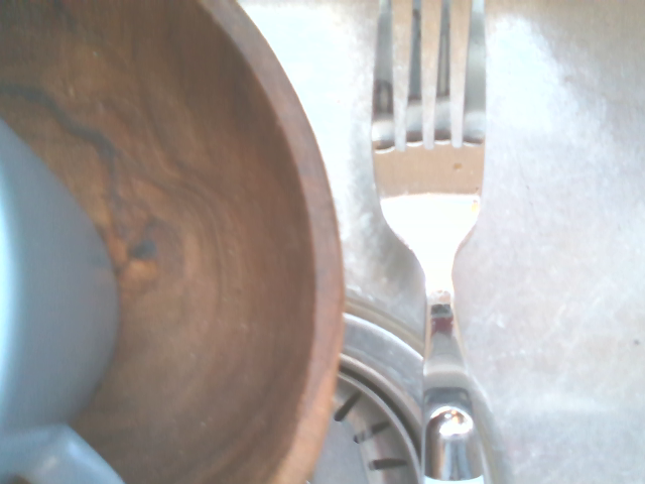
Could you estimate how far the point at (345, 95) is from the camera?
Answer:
The point at (345, 95) sits about 157 mm away.
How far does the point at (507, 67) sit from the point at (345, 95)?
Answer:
I get 41 mm.
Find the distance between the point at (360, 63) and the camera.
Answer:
Its depth is about 157 mm.
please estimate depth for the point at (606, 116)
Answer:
I'd say 151 mm.
